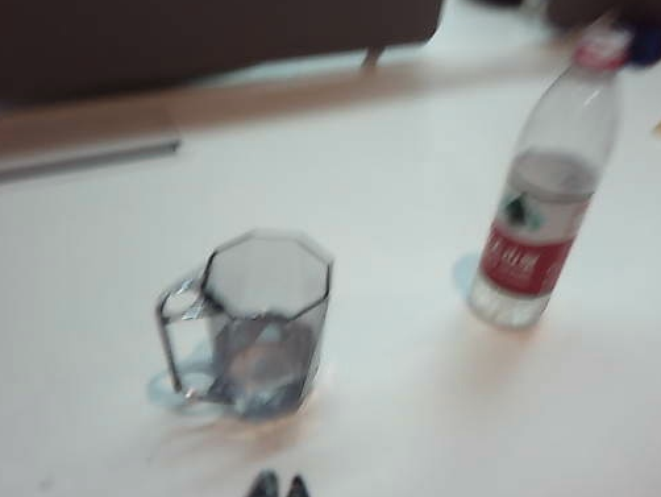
1. which is deeper point x=606, y=85 or point x=632, y=164
Probably point x=632, y=164.
2. Guess how far point x=589, y=141 is from the lens.
393 mm.
3. what is distance of point x=109, y=396 to the camera
I'd estimate 411 mm.
4. What's the camera's distance to point x=138, y=38?
I'd estimate 691 mm.
5. Estimate the true distance between point x=138, y=38 and point x=632, y=164.
I get 597 mm.
6. How far is point x=44, y=439 from me, looking through this camera?
Approximately 383 mm.
7. Could you tell me how far apart point x=44, y=439 and point x=232, y=273 really are?
They're about 158 mm apart.
8. What distance separates point x=232, y=273 from the camera?
Roughly 391 mm.
